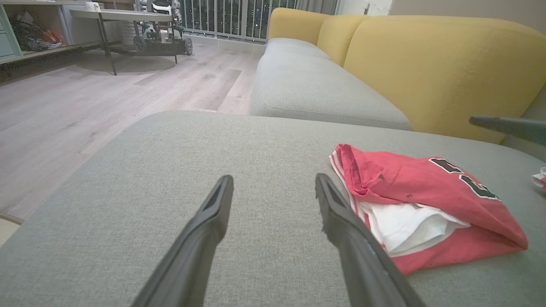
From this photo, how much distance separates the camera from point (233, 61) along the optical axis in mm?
2769

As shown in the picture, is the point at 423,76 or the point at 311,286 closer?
the point at 311,286

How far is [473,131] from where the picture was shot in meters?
0.665

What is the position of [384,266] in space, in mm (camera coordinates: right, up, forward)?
(32, -30, 59)

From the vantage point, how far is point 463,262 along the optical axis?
21.9 centimetres

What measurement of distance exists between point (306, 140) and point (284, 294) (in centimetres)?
26.9

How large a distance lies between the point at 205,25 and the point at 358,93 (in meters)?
3.725

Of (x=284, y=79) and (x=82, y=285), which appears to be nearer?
(x=82, y=285)

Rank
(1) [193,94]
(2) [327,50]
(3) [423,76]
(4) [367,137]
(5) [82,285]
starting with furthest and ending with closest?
(2) [327,50], (1) [193,94], (3) [423,76], (4) [367,137], (5) [82,285]

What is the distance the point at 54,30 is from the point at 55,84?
72.8 cm

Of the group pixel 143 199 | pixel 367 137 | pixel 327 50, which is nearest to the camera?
pixel 143 199

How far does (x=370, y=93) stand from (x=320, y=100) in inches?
11.94

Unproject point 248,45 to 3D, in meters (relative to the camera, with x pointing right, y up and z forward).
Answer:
(-0.411, 1.976, 3.481)

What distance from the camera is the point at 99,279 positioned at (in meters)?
0.172

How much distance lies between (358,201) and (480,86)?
66.2 cm

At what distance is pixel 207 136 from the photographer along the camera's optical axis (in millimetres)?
370

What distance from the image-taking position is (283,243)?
0.216 metres

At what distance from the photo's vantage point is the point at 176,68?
6.919 feet

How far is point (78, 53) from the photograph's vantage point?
2.127 meters

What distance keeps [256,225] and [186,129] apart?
0.252 meters

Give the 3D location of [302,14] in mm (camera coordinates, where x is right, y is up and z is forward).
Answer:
(364, 1806, 2498)

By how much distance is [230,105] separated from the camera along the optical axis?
1491mm

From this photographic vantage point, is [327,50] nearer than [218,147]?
No
